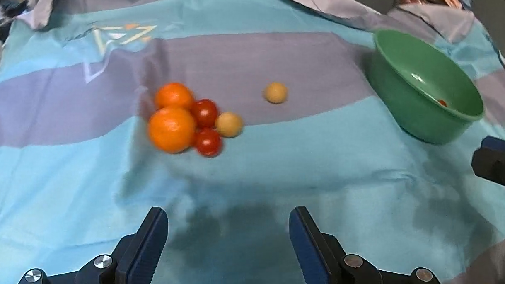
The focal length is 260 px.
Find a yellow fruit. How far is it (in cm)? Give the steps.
Position in the image: (228, 124)
Opposite edges: (217, 119), (241, 131)
Size in pixels = √((241 − 217)² + (131 − 119)²) = 27 px
Actual size ≈ 2.7 cm
Depth = focal length × actual size ÷ size in pixels = 260 × 2.7 ÷ 27 = 26.0 cm
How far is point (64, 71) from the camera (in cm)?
33.0
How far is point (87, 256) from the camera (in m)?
0.154
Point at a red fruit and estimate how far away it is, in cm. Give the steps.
Position in the image: (208, 144)
Opposite edges: (208, 128), (208, 157)
Size in pixels = 157 − 128 = 29 px
Actual size ≈ 2.7 cm
Depth = focal length × actual size ÷ size in pixels = 260 × 2.7 ÷ 29 = 24.2 cm
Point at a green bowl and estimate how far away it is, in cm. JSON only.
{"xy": [431, 110], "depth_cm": 22.8}
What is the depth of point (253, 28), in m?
0.428
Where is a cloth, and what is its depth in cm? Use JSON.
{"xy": [58, 171], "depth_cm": 22.1}
